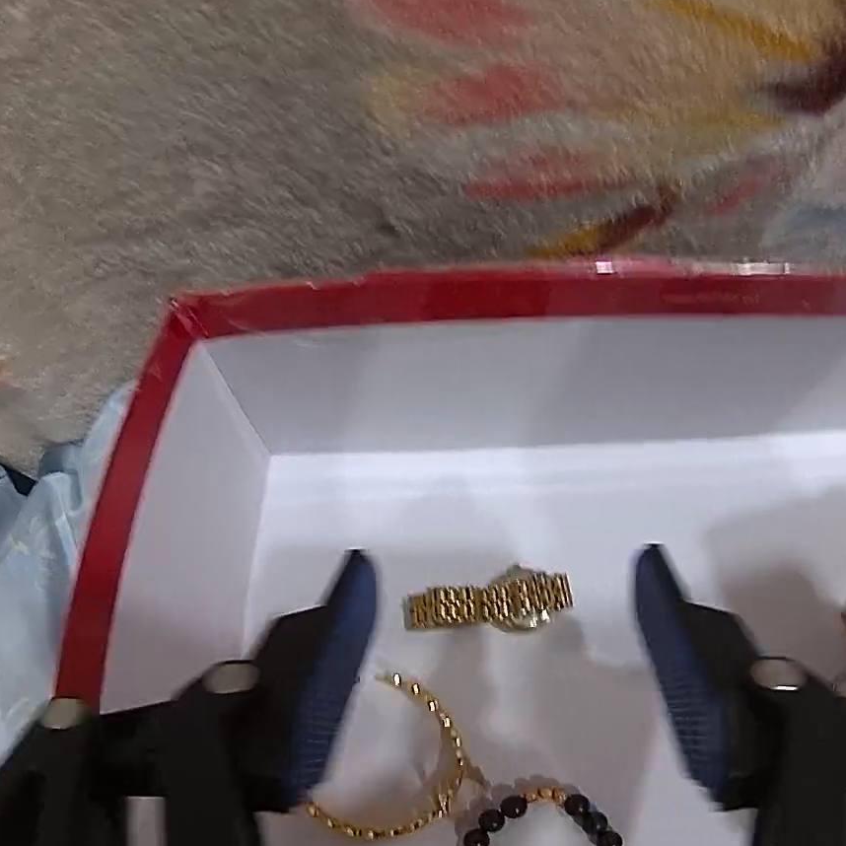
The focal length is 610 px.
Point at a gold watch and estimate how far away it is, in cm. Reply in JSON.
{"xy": [488, 604], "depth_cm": 19.4}
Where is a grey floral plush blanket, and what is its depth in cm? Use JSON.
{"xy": [404, 6], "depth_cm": 12.5}
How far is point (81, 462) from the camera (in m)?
0.214
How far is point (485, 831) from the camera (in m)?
0.152
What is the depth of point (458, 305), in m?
0.172
